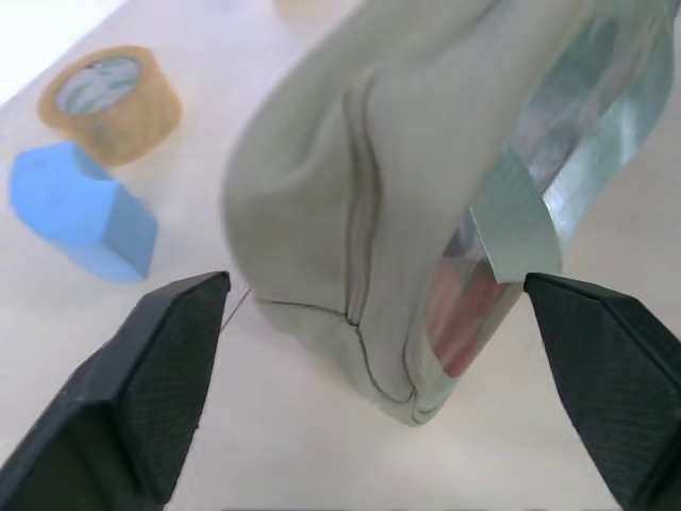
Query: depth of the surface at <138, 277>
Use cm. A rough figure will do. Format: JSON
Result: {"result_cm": 29}
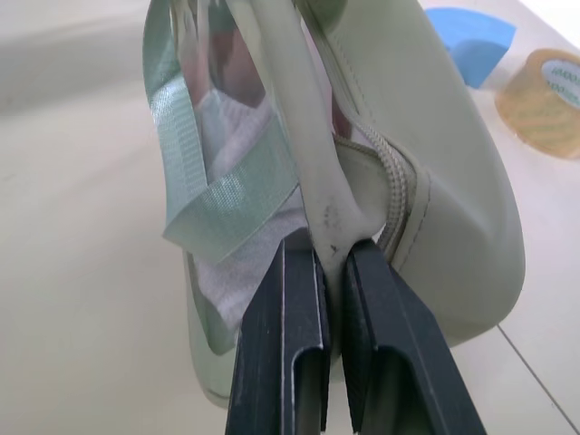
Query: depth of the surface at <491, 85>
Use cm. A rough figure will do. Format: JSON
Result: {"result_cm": 40}
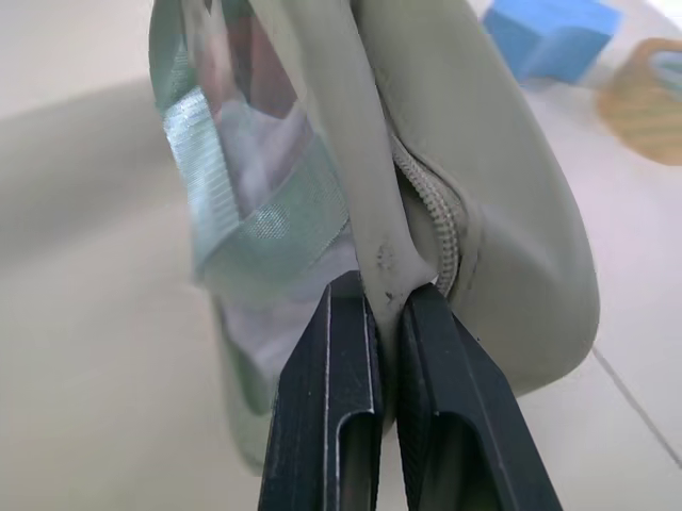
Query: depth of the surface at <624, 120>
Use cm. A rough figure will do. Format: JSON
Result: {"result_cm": 34}
